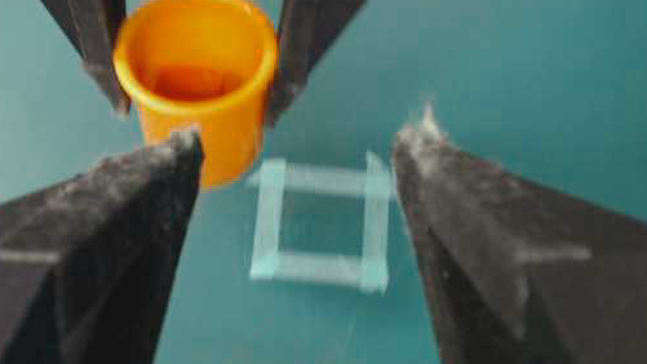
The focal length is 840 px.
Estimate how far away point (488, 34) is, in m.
0.48
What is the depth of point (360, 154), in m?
0.44
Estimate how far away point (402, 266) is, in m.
0.41
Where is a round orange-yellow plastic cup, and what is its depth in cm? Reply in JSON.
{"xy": [195, 52], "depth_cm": 33.5}
